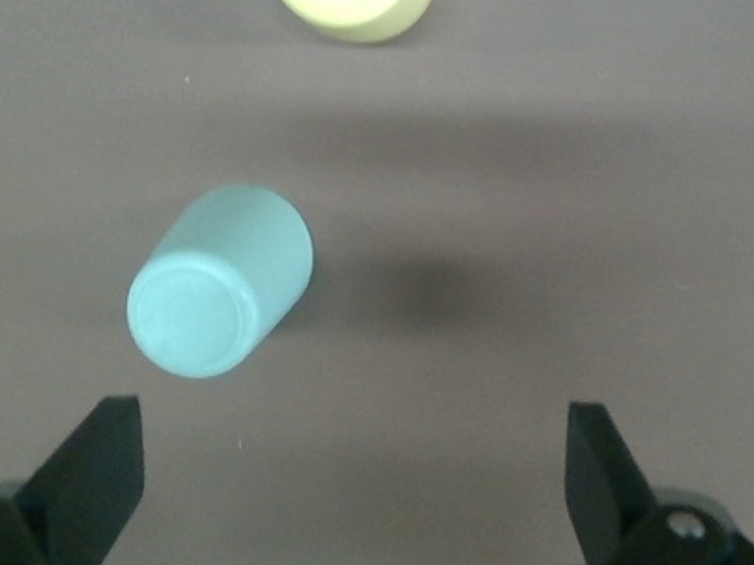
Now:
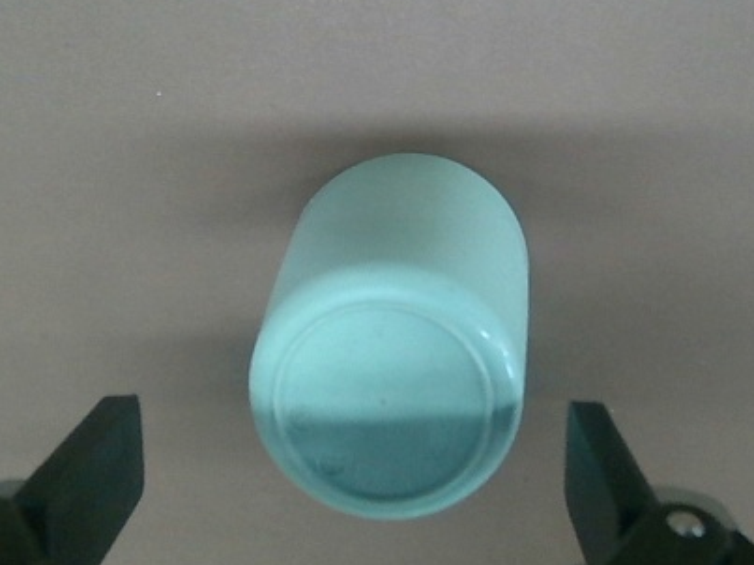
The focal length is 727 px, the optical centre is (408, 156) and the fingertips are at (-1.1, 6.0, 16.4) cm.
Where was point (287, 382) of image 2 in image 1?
[144, 301]
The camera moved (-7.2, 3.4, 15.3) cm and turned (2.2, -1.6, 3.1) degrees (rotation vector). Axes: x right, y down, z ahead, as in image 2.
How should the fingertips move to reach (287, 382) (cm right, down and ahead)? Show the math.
Same point in image 1: (144, 301)
Lens distortion: small
Without the rotation = (144, 301) rotated by (-2.2, 1.6, -3.1) degrees = (173, 342)
Disparity in x = 173 - 287 = -114 px
Pixels from centre = 173 - 408 = -235 px
Depth = (focal length · move right - pixels from centre · move ahead) / disparity = (727 · (-7.2) - (-235) · 15.3) / (-114) = (-5234.4 - (-3595.5)) / (-114) = -1638.9 / (-114) = 14.4 cm
Right of the camera = (x - centre x) · depth / focal length = (287 - 408) · 14.4 / 727 = -2.4 cm
Down from the camera = (y - centre y) · depth / focal length = (382 - 156) · 14.4 / 727 = 4.5 cm
From the fingertips = (right, down, depth) - fingertips = (-2.4, 4.5, 14.4) - (-1.1, 6.0, 16.4) = (-1.3, -1.5, -2.0) cm
Between the fingers? maybe
